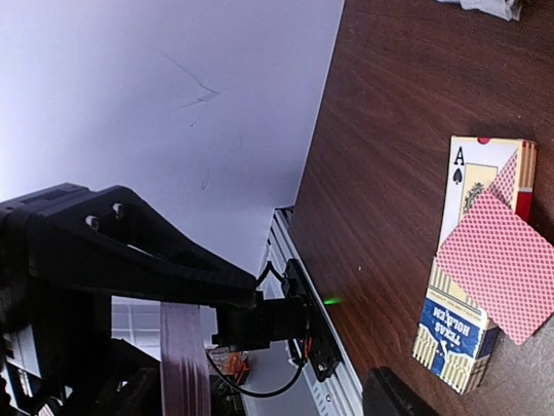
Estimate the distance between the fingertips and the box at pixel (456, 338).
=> About 194mm
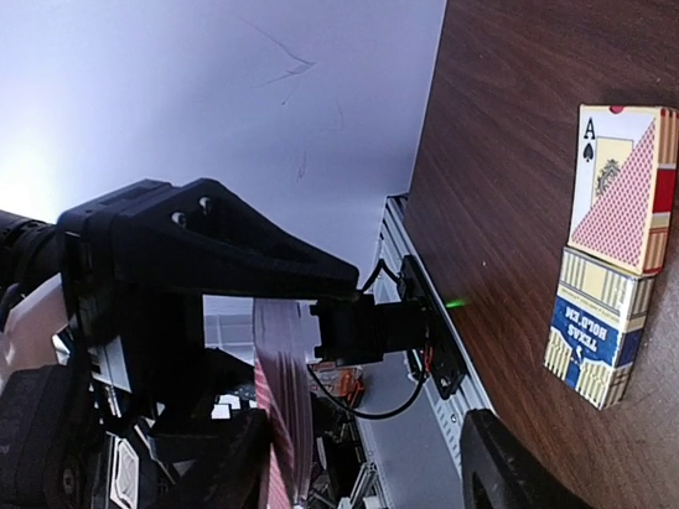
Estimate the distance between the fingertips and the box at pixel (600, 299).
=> About 193mm
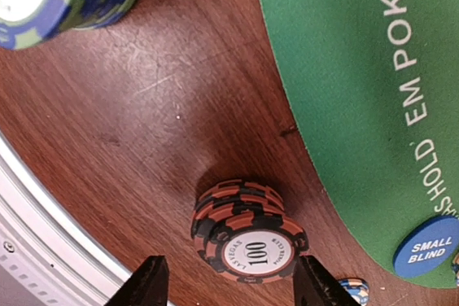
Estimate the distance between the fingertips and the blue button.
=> About 118mm
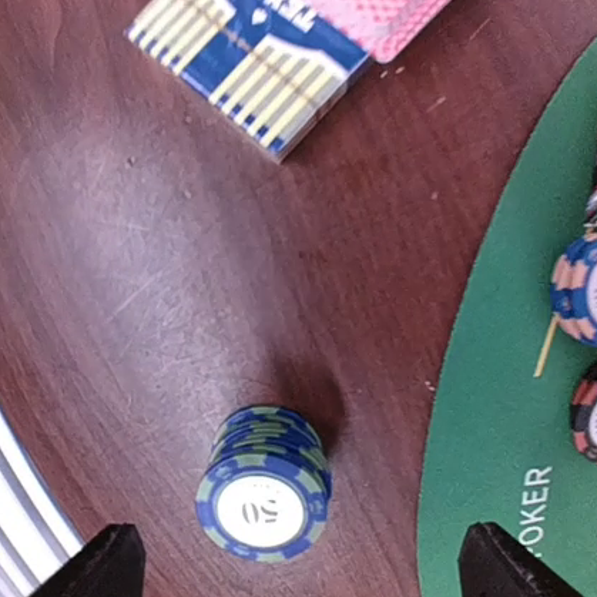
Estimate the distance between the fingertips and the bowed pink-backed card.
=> About 137mm
